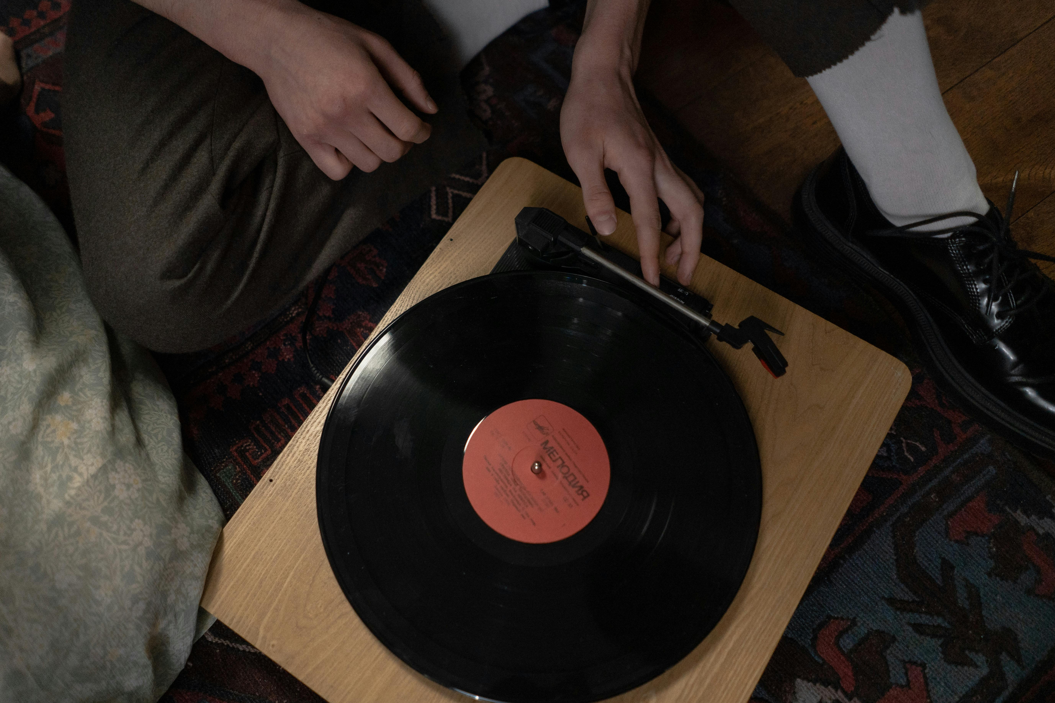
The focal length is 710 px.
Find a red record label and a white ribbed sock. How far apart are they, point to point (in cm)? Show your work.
Red record label: pixel (536, 471), depth ≈ 47.2 cm
White ribbed sock: pixel (901, 126), depth ≈ 51.4 cm
Offset in the image plane ≈ 35.7 cm
Depth offset = 51.4 - 47.2 = 4.2 cm
Straight-line distance = √(offset in the image plane² + depth offset²) = √(35.7² + 4.2²) = 35.9 cm
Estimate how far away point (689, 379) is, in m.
0.47
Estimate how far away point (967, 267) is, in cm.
58.9
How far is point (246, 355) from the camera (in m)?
0.70
